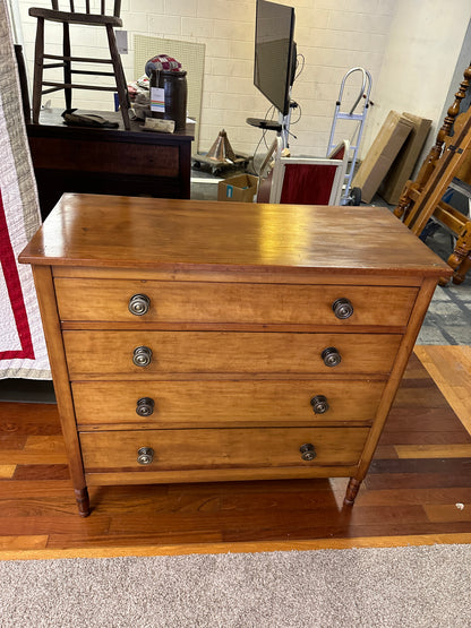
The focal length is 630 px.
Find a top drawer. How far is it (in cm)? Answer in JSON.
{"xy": [229, 302], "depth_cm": 163.3}
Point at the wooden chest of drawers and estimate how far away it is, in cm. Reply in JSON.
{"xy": [227, 337], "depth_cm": 169.3}
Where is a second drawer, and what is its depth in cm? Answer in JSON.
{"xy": [222, 353], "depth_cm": 171.9}
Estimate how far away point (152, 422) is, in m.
1.838
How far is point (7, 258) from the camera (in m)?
2.096
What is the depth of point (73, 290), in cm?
156.7
